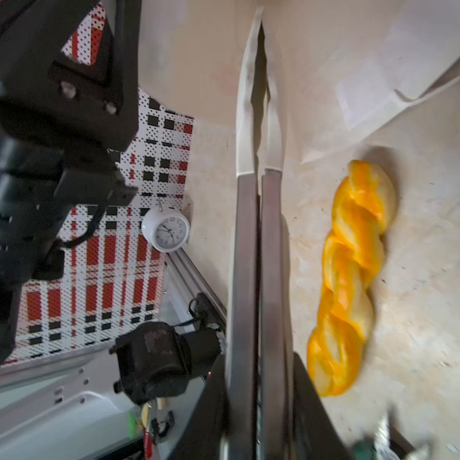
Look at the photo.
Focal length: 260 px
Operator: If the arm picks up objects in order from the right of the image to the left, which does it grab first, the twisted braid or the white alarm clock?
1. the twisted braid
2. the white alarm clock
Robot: 1
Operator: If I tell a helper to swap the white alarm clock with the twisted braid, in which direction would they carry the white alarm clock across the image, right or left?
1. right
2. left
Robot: 1
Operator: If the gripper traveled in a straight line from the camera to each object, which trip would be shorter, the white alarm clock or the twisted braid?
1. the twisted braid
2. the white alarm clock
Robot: 1
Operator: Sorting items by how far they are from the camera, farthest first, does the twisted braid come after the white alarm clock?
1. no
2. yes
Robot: 2
